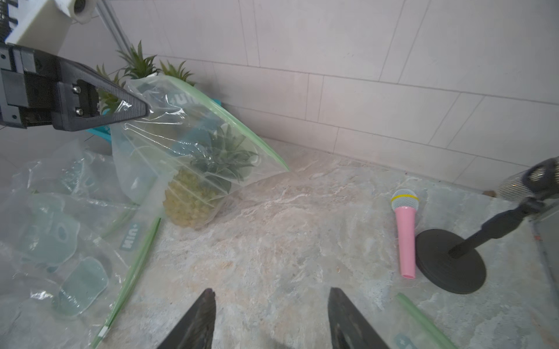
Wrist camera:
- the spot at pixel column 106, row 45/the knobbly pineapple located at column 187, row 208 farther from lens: spot at pixel column 106, row 45
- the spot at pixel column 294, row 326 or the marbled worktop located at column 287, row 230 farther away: marbled worktop located at column 287, row 230
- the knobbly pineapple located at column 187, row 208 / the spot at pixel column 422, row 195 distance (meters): 0.55
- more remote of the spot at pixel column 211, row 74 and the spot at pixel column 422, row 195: spot at pixel column 211, row 74
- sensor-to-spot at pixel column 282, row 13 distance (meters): 0.41
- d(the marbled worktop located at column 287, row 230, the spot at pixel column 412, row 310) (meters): 0.26
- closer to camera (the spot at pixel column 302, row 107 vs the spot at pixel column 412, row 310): spot at pixel column 412, row 310
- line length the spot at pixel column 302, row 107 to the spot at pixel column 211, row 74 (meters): 0.28
